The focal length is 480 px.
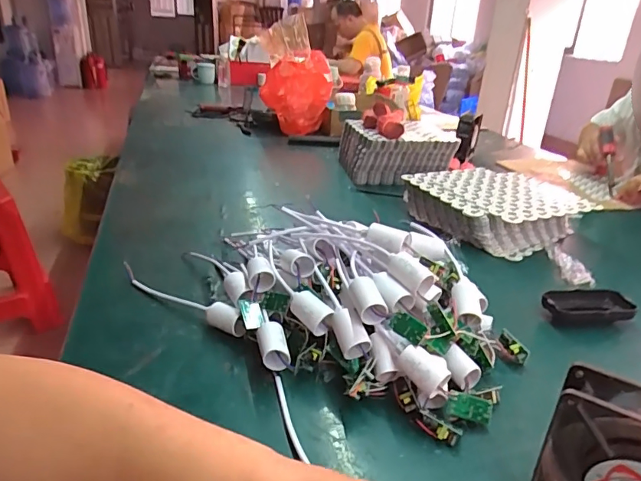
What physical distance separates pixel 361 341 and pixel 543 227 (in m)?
0.514

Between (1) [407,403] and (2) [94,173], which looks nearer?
(1) [407,403]

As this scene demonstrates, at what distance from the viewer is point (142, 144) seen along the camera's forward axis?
1274mm

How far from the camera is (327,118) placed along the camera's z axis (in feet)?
4.969

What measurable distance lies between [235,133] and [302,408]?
4.022 feet

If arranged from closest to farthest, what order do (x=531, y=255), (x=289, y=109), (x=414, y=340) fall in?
(x=414, y=340), (x=531, y=255), (x=289, y=109)

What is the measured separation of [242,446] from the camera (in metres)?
0.294

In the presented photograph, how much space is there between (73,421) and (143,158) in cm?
102.6

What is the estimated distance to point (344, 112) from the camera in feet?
4.837

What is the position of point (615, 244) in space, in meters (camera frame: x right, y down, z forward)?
(0.690, 0.010, 1.087)

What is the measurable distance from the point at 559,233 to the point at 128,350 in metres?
0.724

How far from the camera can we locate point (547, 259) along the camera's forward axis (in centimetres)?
75.0

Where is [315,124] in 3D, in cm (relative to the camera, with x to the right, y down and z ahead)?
(-1.4, -38.0, 155.6)

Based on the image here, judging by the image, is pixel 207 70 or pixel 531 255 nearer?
pixel 531 255

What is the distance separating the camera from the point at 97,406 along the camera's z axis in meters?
0.301

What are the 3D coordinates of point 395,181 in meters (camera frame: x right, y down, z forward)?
(0.175, -0.138, 1.095)

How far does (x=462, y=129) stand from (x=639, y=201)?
1.494 feet

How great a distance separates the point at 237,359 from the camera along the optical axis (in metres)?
0.500

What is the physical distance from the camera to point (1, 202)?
1.719m

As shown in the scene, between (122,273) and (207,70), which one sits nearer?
(122,273)

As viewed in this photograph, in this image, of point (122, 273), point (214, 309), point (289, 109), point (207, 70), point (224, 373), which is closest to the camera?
point (224, 373)

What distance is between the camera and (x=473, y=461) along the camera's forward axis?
391 millimetres

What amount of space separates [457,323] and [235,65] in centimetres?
260.7
